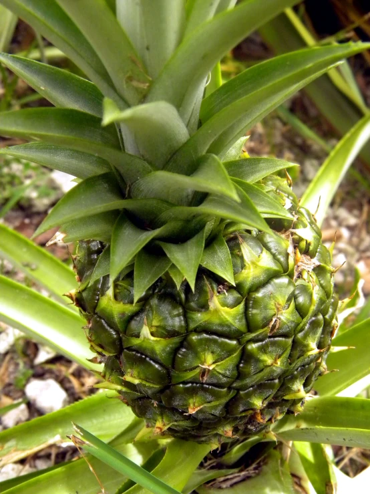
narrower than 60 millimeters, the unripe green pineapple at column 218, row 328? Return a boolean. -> False
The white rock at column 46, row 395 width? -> 31 millimeters.
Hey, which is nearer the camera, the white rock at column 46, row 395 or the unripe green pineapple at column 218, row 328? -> The unripe green pineapple.
